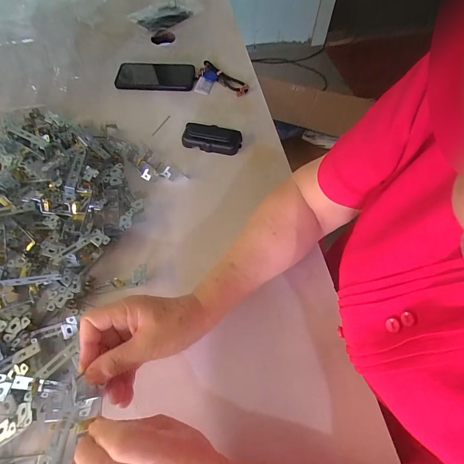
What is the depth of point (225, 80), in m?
0.599
